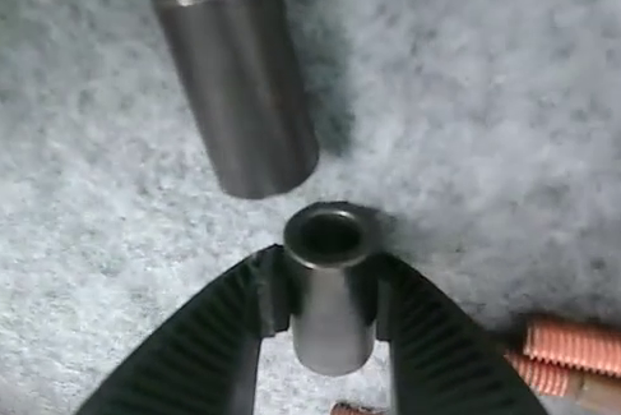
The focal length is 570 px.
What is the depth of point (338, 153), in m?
0.105
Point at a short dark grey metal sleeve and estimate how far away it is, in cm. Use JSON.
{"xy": [219, 8], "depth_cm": 7.4}
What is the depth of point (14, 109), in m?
0.113
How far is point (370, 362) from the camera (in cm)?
14.2
